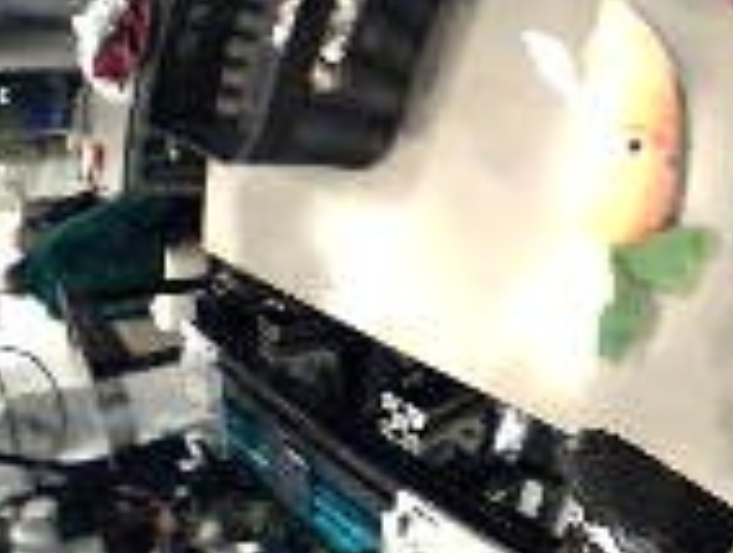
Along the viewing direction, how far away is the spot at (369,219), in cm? 39.3 centimeters
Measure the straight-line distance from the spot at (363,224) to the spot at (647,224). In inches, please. 10.7 inches
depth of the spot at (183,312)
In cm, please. 221.2 centimeters
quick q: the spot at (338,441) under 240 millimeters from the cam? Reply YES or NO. NO
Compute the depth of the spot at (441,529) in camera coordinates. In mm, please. 262 millimeters
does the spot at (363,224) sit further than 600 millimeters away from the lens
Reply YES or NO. NO
